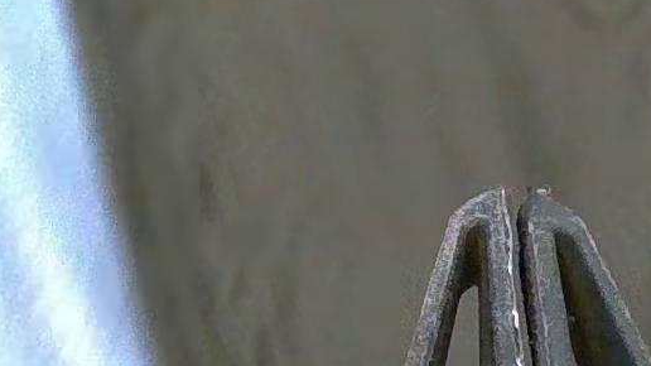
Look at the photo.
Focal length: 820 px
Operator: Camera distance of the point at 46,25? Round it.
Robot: 27 cm
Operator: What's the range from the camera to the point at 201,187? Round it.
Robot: 24 cm
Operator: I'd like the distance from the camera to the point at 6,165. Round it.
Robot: 25 cm
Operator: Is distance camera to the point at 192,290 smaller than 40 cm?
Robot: Yes
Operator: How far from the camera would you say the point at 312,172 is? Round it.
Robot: 24 cm
